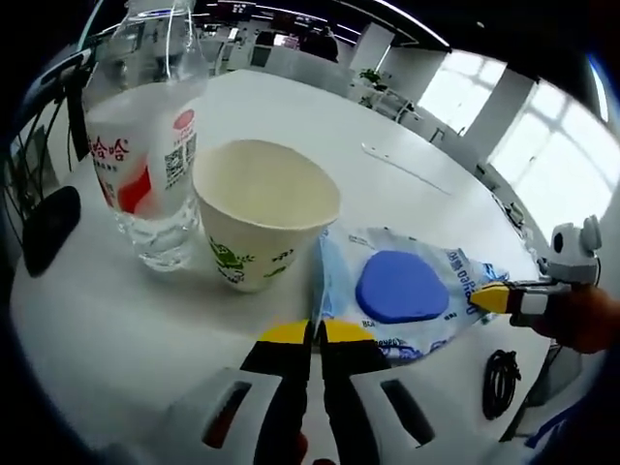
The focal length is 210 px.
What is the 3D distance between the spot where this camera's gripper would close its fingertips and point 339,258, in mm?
60

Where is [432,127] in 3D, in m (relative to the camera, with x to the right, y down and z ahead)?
(2.173, -1.933, 3.004)

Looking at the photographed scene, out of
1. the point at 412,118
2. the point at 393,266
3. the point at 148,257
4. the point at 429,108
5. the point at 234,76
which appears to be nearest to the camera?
the point at 148,257

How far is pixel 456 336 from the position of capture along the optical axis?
15.5 centimetres

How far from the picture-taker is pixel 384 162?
387 millimetres

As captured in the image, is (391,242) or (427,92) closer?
(391,242)

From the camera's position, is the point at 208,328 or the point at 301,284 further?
the point at 301,284

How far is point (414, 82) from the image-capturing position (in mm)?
3491

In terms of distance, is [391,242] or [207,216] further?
[391,242]

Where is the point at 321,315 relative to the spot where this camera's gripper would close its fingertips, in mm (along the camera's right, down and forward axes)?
(6, 8, 9)

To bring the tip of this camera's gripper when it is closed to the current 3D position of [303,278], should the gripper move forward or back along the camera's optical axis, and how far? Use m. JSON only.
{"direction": "forward", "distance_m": 0.032}

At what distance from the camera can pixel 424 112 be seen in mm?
3296

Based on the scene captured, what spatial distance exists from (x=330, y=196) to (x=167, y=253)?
0.104 metres

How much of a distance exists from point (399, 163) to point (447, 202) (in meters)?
0.147

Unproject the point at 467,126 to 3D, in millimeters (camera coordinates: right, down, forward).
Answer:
(2476, -1711, 2327)

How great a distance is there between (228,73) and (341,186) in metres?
0.718

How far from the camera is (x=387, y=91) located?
2.558m

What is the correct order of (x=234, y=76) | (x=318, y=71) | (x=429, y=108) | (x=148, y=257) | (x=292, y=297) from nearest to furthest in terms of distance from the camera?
(x=148, y=257), (x=292, y=297), (x=234, y=76), (x=318, y=71), (x=429, y=108)

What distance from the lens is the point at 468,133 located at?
7.563ft

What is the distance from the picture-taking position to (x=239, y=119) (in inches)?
11.65

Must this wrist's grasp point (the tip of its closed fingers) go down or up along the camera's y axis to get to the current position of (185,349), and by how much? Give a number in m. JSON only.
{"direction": "down", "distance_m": 0.022}

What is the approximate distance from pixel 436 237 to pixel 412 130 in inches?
137.36

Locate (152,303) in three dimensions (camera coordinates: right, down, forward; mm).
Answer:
(-108, 48, 97)

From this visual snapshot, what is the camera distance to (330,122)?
17.21 inches

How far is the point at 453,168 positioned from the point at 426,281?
883 mm

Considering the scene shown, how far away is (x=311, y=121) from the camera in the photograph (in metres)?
0.394

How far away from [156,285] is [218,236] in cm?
7.9
